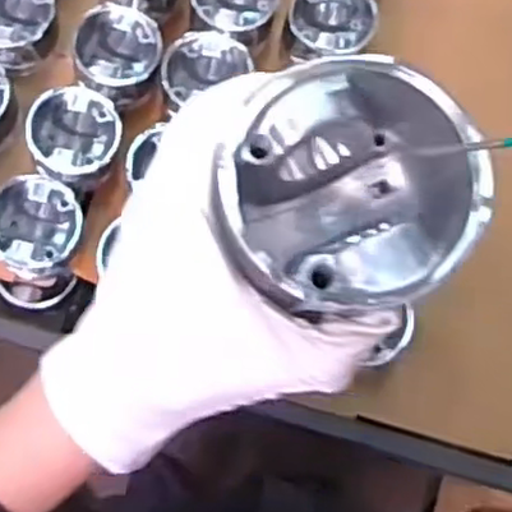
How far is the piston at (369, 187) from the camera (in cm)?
32.2
